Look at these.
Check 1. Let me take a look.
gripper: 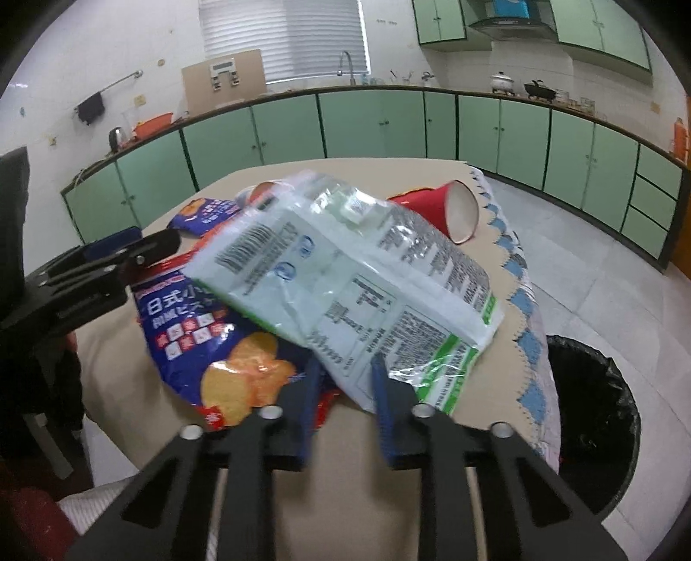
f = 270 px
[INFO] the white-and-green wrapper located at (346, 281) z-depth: 0.118m.
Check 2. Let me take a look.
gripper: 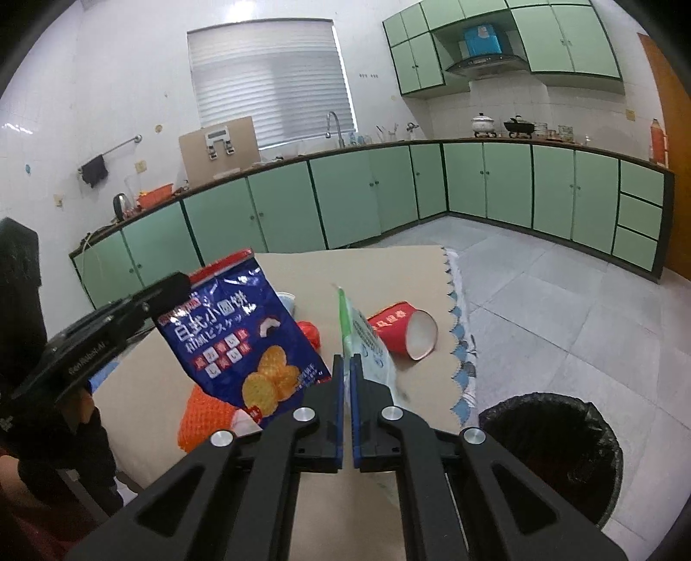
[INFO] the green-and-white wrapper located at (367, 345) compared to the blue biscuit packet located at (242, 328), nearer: The green-and-white wrapper.
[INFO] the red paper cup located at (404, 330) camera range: 0.250m.
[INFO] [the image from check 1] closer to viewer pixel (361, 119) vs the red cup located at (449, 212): The red cup located at (449, 212).
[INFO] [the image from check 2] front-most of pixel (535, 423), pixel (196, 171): Pixel (535, 423).
